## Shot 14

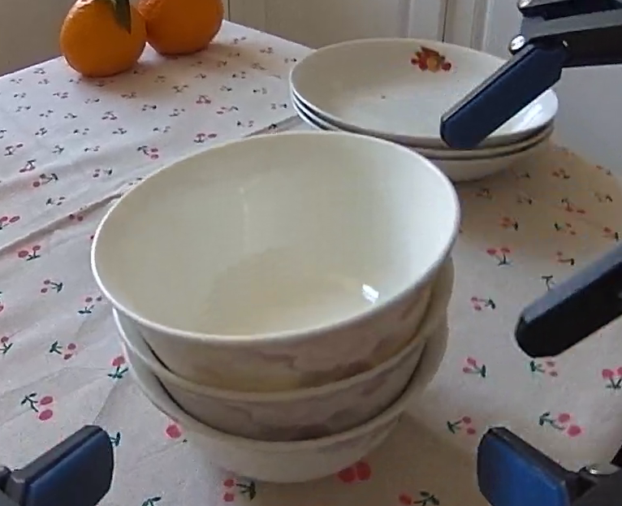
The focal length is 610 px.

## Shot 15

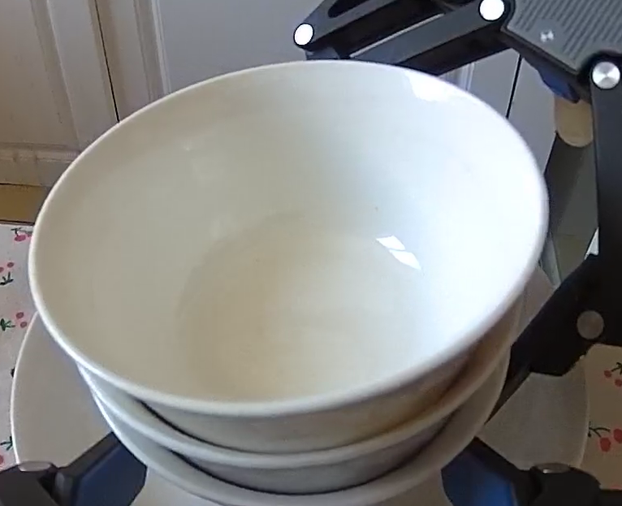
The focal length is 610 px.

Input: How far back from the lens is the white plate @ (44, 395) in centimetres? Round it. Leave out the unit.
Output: 18
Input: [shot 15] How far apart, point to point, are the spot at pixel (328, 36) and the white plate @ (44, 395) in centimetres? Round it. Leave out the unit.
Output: 15
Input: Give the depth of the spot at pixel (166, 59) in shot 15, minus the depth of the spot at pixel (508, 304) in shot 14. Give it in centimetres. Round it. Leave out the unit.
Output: 53
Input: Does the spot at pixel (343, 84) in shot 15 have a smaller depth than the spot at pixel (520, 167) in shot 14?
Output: Yes.
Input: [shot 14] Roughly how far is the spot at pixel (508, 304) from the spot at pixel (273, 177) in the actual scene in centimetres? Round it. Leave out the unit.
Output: 14
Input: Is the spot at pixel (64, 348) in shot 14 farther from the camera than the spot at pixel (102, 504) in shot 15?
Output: Yes.
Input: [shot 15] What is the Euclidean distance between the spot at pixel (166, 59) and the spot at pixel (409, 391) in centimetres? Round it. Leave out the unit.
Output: 82
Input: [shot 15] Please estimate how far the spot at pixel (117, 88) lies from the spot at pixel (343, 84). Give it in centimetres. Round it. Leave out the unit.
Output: 80
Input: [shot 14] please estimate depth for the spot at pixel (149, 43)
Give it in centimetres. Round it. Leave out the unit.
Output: 55
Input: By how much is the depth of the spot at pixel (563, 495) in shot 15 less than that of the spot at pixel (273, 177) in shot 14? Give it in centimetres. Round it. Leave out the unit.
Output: 14
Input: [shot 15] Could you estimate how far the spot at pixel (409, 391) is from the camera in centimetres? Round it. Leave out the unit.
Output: 9
